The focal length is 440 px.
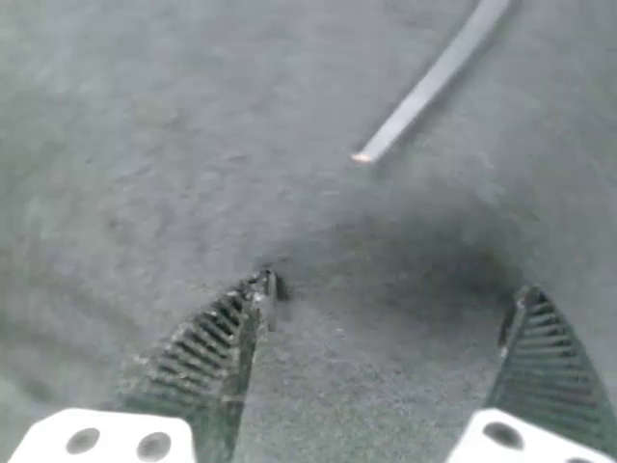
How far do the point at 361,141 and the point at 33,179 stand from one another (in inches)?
3.17

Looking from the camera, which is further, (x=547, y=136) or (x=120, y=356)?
(x=120, y=356)

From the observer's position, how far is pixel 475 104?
95 mm

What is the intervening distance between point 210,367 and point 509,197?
7.8 centimetres

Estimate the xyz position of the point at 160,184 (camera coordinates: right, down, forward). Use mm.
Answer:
(-35, -10, 106)

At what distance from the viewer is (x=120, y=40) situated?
0.093 m

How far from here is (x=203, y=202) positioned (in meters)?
0.108

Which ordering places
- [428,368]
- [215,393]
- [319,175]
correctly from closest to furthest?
[215,393] < [319,175] < [428,368]

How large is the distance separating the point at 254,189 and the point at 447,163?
0.150 feet

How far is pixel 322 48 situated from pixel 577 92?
54 mm

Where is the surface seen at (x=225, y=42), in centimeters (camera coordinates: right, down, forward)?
(-1.6, -3.8, 9.2)

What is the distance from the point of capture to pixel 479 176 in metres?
0.103

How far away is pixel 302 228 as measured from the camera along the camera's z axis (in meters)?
0.111

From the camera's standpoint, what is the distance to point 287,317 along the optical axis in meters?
0.124

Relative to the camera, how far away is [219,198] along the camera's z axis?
107 mm

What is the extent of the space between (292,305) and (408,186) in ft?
0.150

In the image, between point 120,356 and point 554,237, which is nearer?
point 554,237

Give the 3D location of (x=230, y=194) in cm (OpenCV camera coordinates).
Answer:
(-1.8, -0.8, 10.6)

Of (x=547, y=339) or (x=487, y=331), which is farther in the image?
(x=487, y=331)

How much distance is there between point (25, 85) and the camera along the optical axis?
0.099 metres

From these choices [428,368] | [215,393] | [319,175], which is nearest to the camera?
[215,393]

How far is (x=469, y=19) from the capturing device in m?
0.088

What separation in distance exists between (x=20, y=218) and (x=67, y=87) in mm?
38
